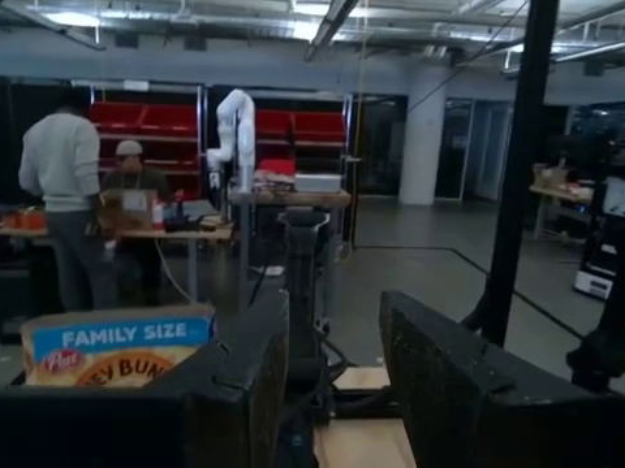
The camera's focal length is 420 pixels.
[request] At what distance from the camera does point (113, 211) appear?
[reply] approximately 8.9 ft
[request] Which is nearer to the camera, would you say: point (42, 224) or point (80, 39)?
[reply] point (42, 224)
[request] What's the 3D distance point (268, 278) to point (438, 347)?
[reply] approximately 9.9 ft
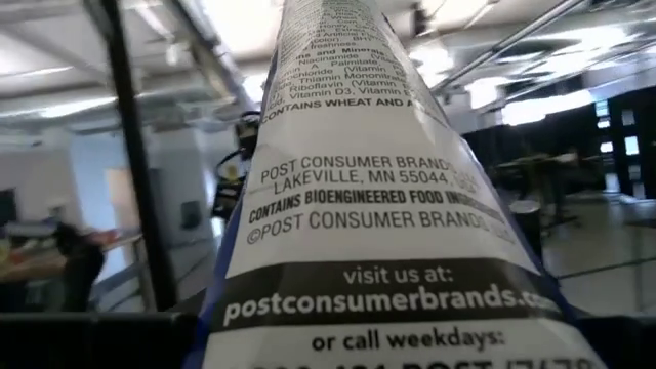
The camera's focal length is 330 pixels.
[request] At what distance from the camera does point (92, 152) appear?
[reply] approximately 13.9 ft
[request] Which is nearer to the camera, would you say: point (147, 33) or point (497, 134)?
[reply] point (147, 33)
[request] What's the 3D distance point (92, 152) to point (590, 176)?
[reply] approximately 22.1 ft
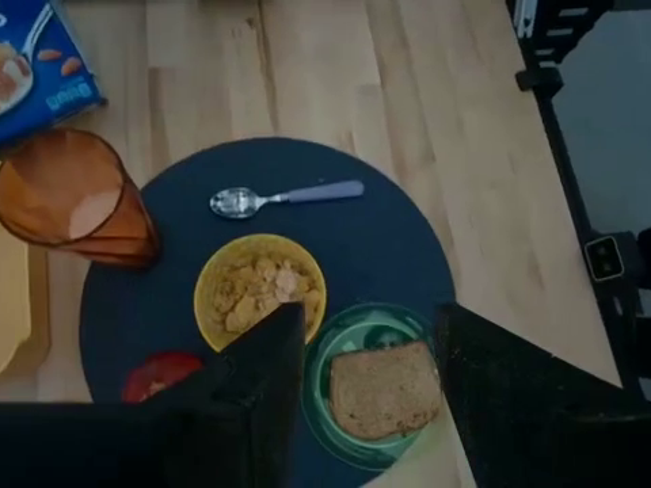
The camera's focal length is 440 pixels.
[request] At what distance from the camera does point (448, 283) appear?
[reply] approximately 1.6 ft
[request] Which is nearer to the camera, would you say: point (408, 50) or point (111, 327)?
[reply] point (111, 327)
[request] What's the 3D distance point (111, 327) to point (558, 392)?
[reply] approximately 1.5 ft
